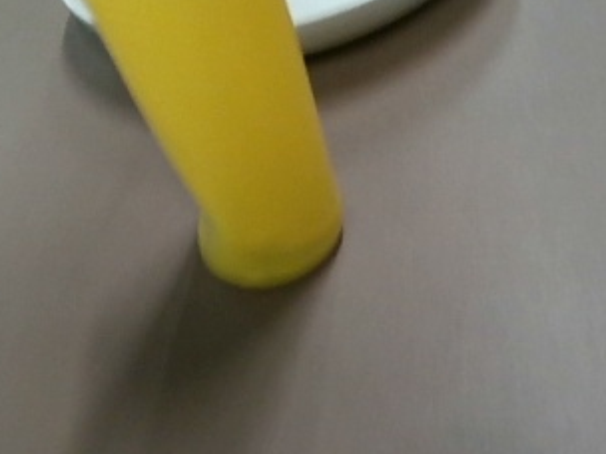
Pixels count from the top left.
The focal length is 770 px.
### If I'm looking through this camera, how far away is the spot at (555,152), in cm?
24.2 cm

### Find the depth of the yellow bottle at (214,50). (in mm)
162 mm

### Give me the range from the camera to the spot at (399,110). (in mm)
270 mm

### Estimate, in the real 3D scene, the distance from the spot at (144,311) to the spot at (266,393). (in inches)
2.0 in

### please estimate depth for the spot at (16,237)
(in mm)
264 mm

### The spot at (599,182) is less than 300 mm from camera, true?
Yes

